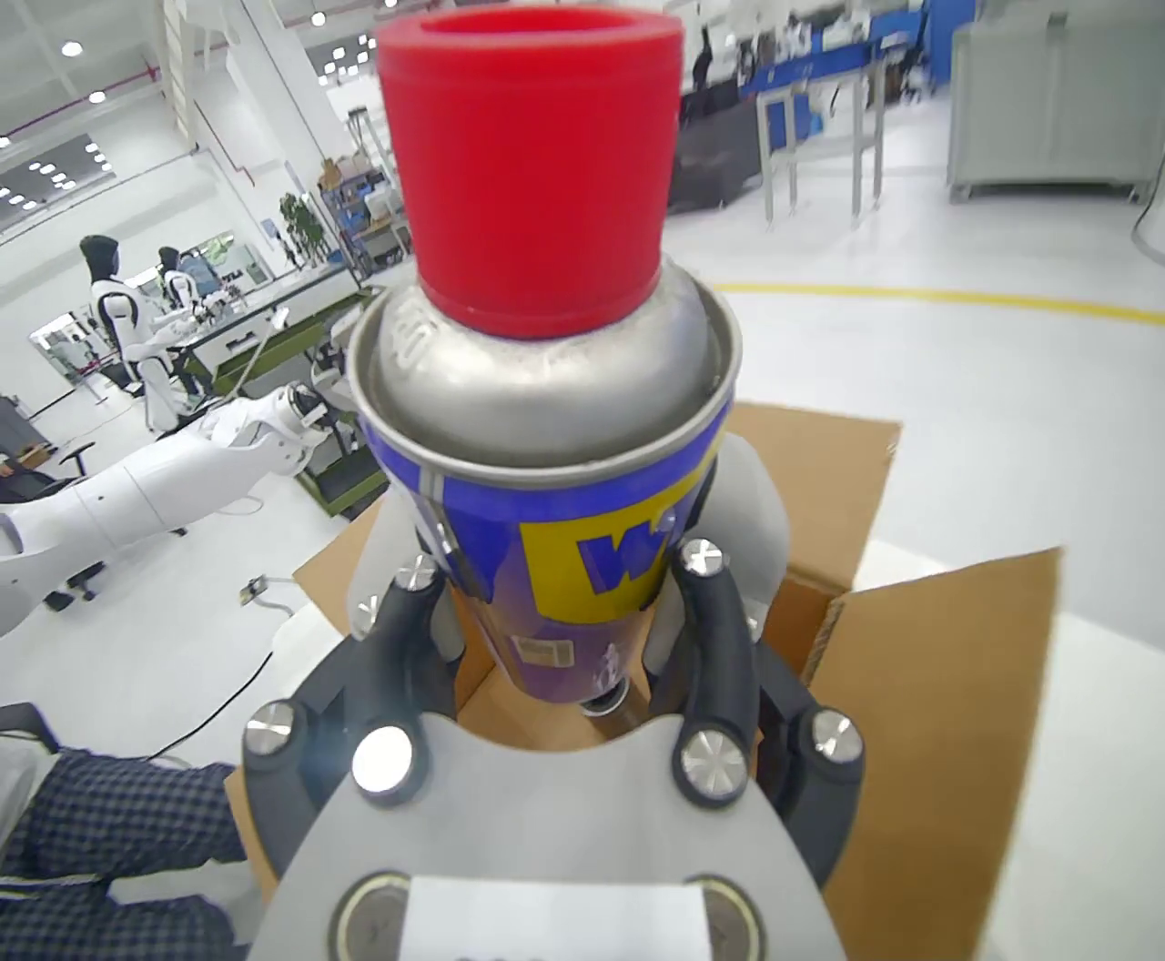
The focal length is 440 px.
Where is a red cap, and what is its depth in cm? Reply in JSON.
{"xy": [531, 125], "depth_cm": 4.3}
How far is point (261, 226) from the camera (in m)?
5.349
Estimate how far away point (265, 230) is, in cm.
537.8
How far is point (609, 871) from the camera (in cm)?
4.8
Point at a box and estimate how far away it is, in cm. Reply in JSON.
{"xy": [936, 665], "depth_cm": 16.5}
